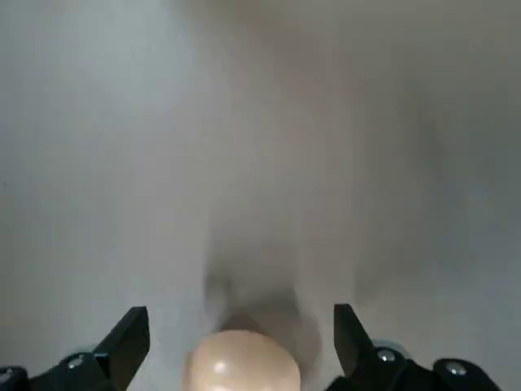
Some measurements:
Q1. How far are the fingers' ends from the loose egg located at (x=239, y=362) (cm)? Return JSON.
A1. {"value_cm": 2.4}

